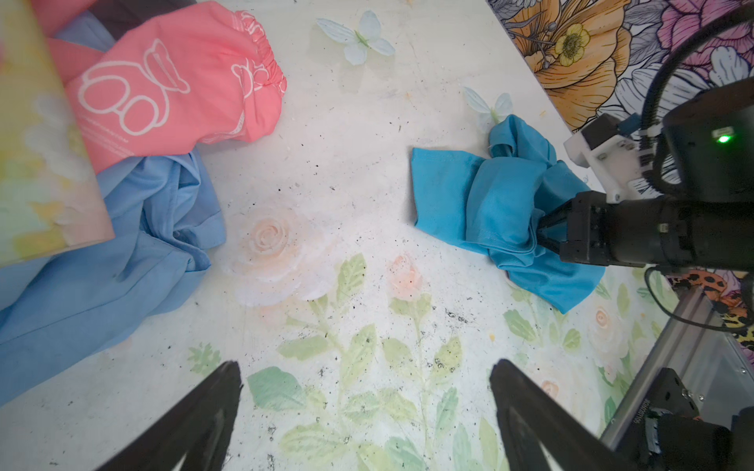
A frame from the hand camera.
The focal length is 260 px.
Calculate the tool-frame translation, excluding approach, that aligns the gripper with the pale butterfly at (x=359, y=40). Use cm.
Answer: left 0.7 centimeters, up 14.4 centimeters
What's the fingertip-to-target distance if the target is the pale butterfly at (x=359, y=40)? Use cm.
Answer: around 42.8 centimeters
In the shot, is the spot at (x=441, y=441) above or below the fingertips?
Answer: below
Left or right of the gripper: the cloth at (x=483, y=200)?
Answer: right
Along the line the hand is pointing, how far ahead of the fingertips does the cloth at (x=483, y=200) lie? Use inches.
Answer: around 9.5 inches
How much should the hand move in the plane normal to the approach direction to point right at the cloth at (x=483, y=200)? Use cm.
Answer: right 14.4 centimeters, down 2.9 centimeters
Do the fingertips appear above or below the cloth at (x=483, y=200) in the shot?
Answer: below
